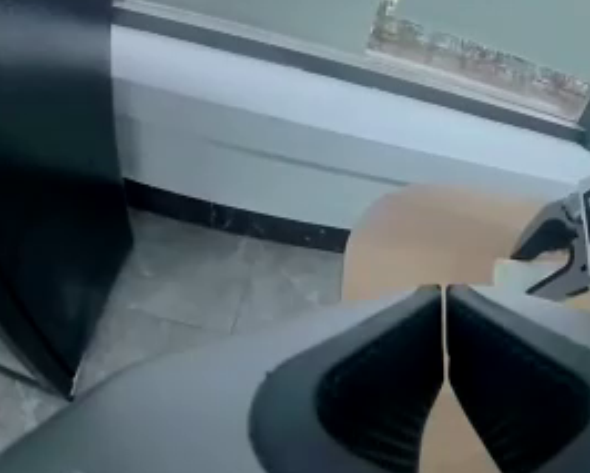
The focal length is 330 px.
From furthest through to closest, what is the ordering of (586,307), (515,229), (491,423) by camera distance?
(515,229), (586,307), (491,423)

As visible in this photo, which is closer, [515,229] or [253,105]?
[515,229]

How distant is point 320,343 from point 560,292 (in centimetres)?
32.7

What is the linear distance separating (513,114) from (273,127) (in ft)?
2.349

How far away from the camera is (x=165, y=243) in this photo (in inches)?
37.23

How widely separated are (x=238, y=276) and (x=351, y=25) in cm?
67.1

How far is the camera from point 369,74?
0.825m

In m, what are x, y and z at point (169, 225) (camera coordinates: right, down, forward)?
(-0.340, -0.020, 0.984)

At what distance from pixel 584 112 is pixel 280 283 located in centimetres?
111.9

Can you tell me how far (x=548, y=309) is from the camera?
0.252 feet

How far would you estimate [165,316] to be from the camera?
2.719 ft

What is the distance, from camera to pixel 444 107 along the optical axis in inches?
33.22

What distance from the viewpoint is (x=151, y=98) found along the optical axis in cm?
71.3

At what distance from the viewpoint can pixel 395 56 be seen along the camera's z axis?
84.9cm

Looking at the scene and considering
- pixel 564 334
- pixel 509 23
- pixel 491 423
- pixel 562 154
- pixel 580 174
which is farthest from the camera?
pixel 562 154

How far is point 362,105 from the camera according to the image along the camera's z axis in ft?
2.515

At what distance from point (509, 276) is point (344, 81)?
705mm

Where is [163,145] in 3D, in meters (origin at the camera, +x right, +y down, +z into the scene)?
(-0.315, -0.194, 0.809)

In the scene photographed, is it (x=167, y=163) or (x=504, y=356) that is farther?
(x=167, y=163)

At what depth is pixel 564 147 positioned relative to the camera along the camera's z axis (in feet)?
2.579

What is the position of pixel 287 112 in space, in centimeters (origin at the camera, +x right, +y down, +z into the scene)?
(-2.7, -25.4, 69.4)

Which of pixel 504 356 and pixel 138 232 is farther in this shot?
pixel 138 232

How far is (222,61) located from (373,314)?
34.50 inches
